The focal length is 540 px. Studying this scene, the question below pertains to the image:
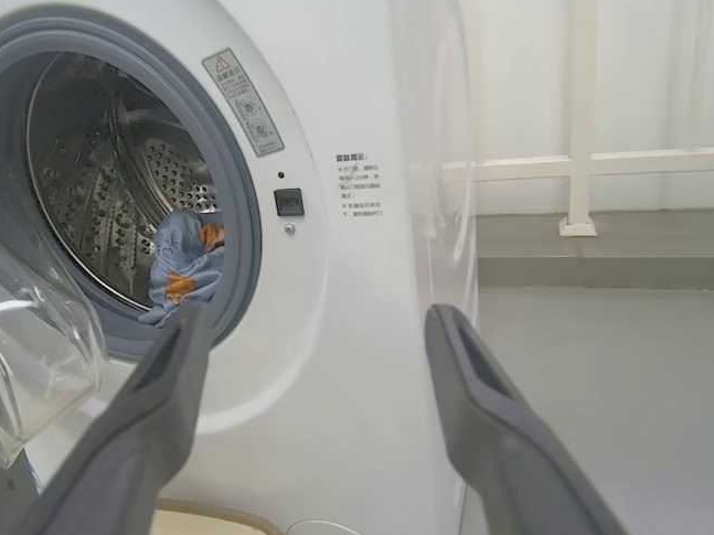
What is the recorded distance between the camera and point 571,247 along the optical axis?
1238mm

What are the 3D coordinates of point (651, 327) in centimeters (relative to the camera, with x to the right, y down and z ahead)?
(53.7, 11.0, 105.2)

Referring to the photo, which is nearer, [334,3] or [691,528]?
[334,3]

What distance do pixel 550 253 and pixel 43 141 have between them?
39.76 inches

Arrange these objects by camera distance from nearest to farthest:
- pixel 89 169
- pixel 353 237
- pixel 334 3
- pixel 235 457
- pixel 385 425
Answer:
pixel 334 3 < pixel 353 237 < pixel 385 425 < pixel 235 457 < pixel 89 169

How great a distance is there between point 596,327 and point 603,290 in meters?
0.155

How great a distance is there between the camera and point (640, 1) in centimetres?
117.1

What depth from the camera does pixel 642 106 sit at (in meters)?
1.245

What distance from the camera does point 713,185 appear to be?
51.24 inches

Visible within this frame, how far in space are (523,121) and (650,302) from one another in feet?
1.603

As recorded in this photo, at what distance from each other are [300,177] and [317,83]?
0.076 m

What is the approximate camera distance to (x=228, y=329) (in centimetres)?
49.7

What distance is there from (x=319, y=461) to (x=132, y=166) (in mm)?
600

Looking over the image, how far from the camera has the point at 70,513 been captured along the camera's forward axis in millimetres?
60

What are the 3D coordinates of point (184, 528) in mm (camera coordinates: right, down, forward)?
(-194, 293, 583)

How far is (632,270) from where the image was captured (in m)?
1.171

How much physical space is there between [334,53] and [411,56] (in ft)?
0.188

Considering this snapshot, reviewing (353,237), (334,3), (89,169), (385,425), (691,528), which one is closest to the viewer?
(334,3)

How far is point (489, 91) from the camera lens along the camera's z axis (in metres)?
1.306

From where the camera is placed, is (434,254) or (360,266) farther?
(434,254)

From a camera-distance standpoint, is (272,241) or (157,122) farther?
(157,122)

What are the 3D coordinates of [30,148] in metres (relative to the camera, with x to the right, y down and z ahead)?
(-0.370, -0.135, 0.575)

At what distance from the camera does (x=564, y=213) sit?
53.87 inches
